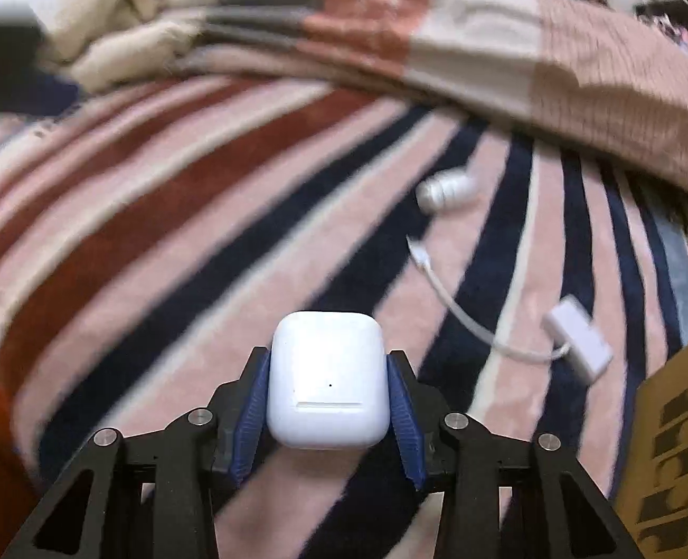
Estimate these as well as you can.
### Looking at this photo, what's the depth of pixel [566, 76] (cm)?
26.2 cm

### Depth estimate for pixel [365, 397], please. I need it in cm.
9.8 cm

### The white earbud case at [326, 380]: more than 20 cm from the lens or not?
Nope

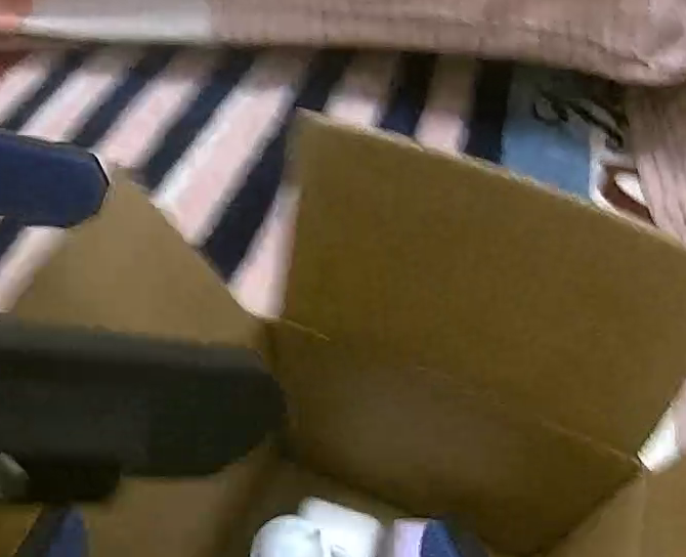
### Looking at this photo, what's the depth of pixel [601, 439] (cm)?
18.0 cm

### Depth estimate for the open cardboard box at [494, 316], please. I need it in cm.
17.7 cm

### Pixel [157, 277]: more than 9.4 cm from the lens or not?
Yep

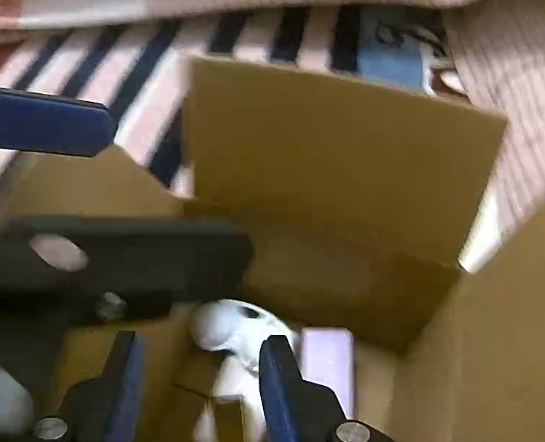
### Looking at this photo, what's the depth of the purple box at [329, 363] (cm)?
22.4 cm

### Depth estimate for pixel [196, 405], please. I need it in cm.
24.2 cm

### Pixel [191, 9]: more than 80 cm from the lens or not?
Nope

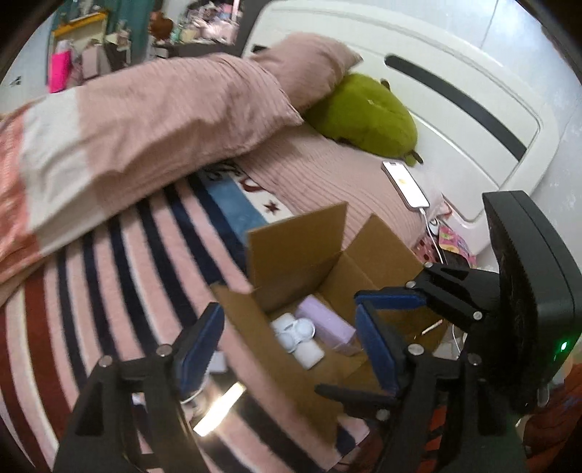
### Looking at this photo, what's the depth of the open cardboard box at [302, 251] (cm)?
24.1 cm

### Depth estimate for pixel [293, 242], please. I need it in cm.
22.5 cm

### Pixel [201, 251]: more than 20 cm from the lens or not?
Yep

